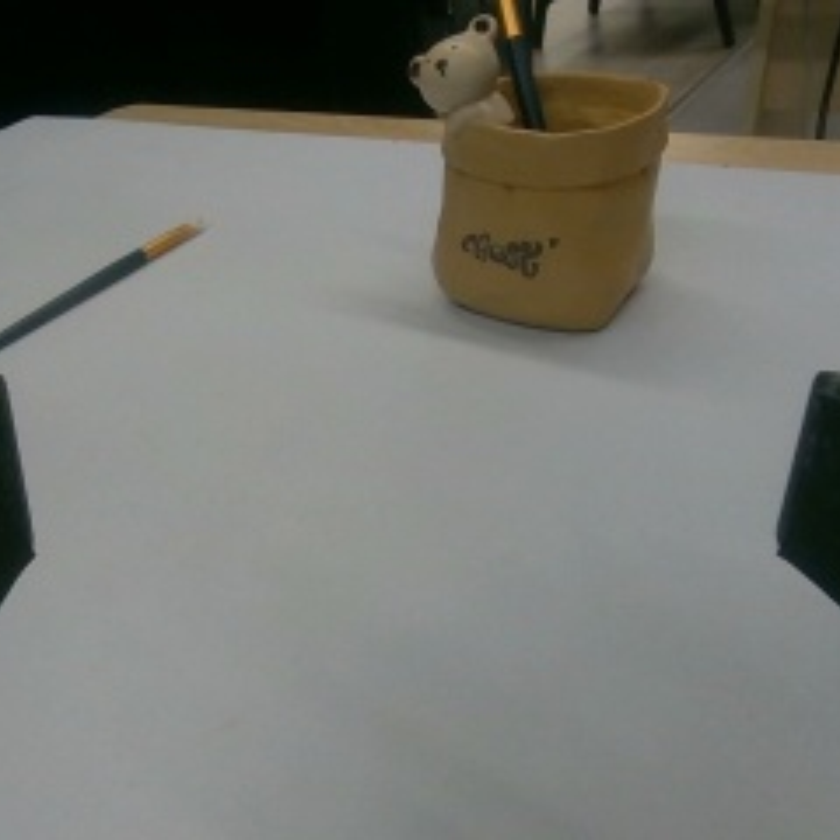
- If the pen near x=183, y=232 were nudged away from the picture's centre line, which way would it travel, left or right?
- Left.
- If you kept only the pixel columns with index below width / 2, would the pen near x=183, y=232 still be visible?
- Yes.
